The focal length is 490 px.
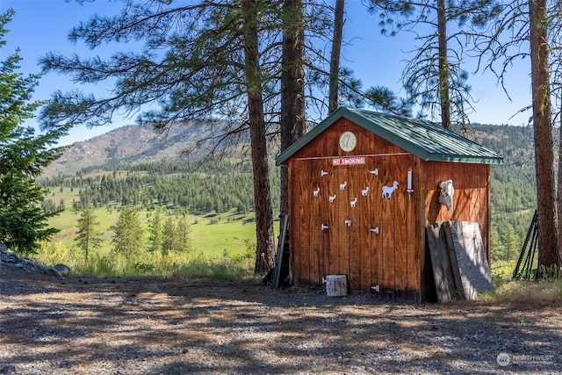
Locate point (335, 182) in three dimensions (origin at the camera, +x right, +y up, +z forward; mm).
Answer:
(870, 83, 7730)

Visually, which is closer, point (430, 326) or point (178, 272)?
point (430, 326)

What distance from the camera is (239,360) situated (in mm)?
4035

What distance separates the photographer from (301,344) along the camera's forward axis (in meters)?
4.52

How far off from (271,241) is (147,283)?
9.80ft

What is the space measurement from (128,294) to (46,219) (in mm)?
7718

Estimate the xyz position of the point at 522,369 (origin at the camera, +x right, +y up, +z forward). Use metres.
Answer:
(1.93, -1.45, 3.90)

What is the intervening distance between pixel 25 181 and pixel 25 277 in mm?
6756

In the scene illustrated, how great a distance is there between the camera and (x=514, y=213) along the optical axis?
79.4 m

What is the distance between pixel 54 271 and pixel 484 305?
7.49 m

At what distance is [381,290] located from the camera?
283 inches

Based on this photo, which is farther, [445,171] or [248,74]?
[248,74]

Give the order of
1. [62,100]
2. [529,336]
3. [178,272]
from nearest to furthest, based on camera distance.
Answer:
1. [529,336]
2. [62,100]
3. [178,272]

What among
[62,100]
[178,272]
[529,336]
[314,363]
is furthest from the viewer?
[178,272]

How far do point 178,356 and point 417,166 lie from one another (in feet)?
13.8

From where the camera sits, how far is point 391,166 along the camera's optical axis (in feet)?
23.2

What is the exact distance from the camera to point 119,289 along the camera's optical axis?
790 cm

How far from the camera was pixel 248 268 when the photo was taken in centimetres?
1149

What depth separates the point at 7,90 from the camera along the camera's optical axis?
14.8 metres

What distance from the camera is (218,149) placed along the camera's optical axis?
480 inches

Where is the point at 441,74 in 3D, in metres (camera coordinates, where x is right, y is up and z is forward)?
(3.50, 2.47, 10.66)

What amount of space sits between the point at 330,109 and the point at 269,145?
178 cm

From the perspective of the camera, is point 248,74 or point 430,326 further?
point 248,74
